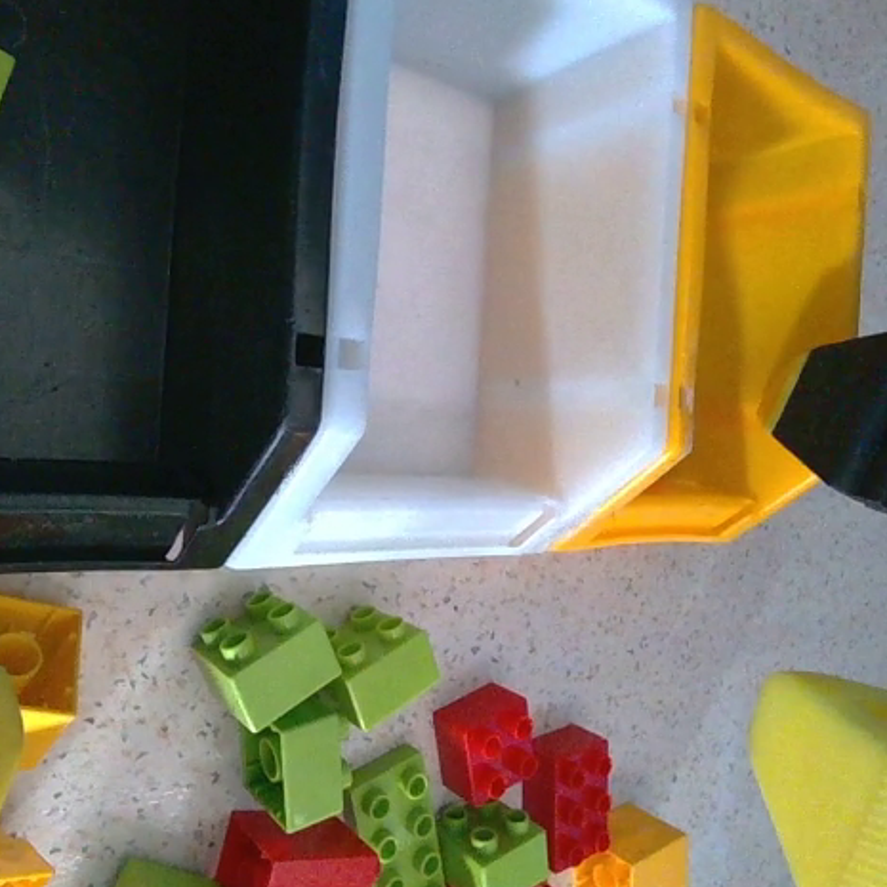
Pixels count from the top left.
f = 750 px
[INFO] left-right and up-down from the tool axis to the white bin at (x=525, y=264) (cm): right by 4.9 / up by 0.7
[INFO] left-right and up-down from the tool axis to the black bin at (x=46, y=321) (cm): left by 9.1 / up by 0.9
[INFO] TCP approach distance the black bin at (x=46, y=321) (cm): 12.2
